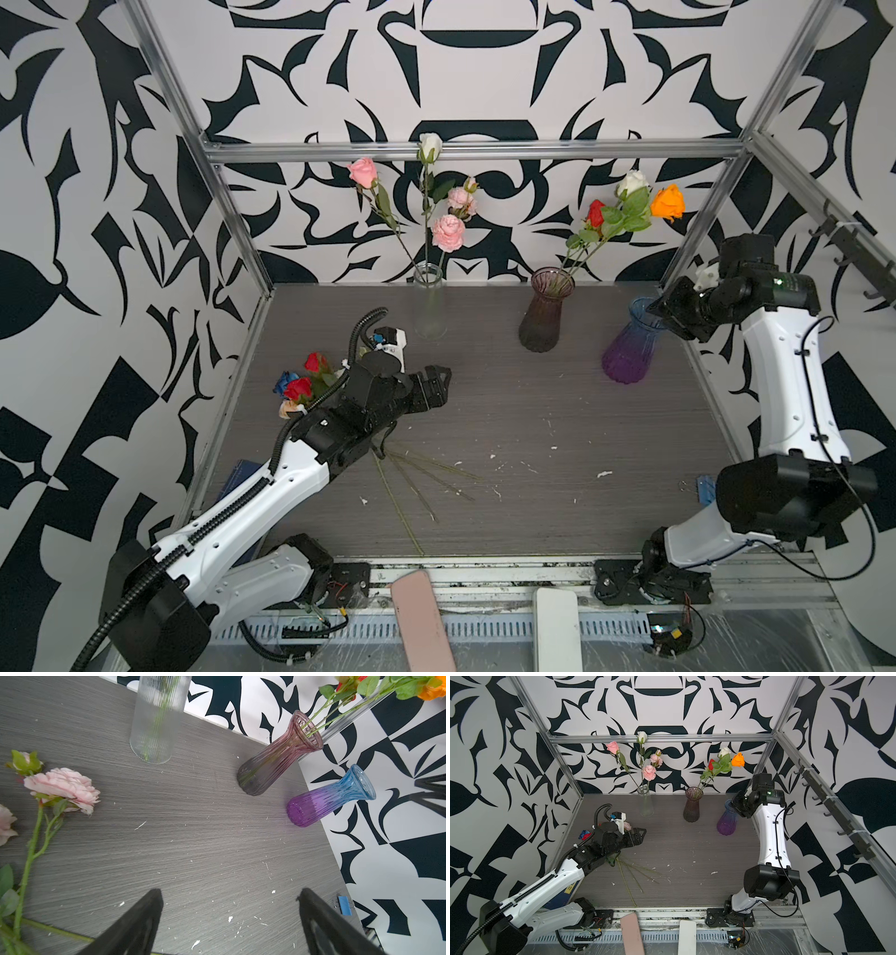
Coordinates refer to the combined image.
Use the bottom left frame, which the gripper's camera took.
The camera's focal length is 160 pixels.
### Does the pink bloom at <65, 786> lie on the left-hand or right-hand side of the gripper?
left

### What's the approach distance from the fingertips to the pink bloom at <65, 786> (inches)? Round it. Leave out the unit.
5

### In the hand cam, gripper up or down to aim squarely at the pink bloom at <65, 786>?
up

